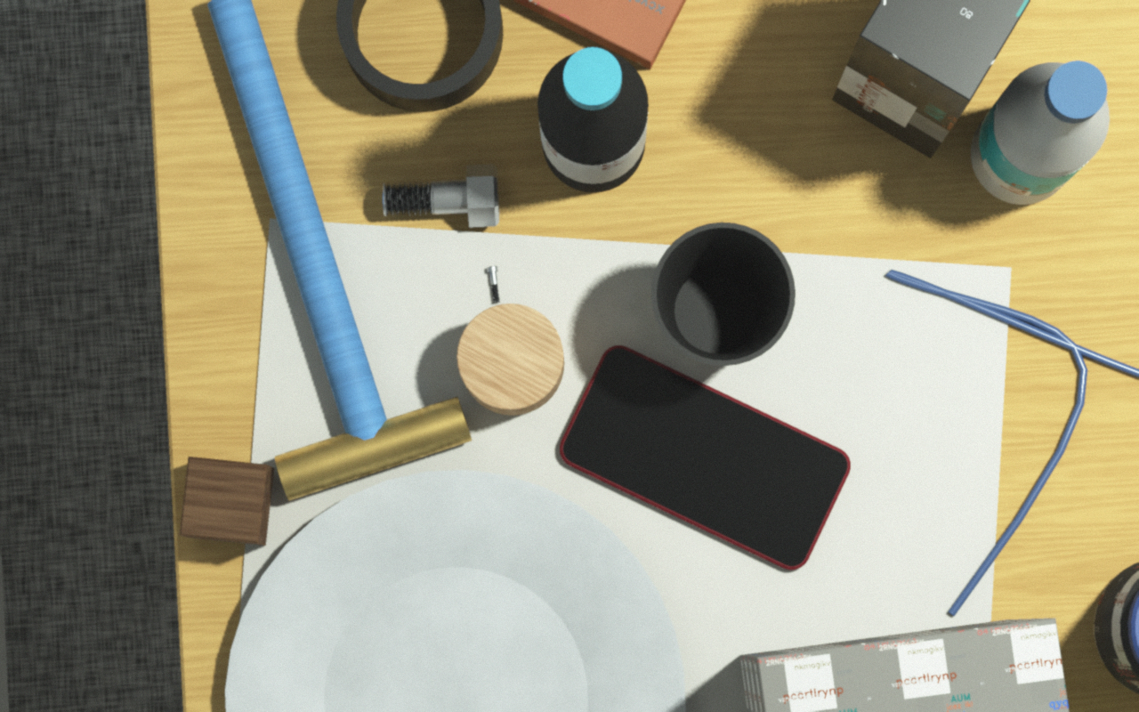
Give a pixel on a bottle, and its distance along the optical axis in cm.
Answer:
(1041, 131), 179.1 cm

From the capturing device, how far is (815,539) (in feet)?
6.360

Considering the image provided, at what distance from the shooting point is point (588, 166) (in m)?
1.857

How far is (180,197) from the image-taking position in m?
1.968

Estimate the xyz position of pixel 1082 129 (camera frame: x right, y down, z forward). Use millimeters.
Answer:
(270, -119, 1786)

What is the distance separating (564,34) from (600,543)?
29.7 cm

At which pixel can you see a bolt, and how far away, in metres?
(450,197), 1.941 metres

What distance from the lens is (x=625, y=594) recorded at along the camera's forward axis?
6.338 feet

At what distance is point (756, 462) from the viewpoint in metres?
1.942

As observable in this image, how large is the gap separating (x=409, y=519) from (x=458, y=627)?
68 millimetres

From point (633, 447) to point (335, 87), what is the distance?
272mm

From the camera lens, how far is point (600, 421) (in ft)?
6.381

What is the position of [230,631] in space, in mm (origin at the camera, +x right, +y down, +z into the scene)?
(-195, 158, 1947)

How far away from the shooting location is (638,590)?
193.1 cm

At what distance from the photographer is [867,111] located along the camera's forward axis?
6.364 ft

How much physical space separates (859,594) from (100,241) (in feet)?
3.324
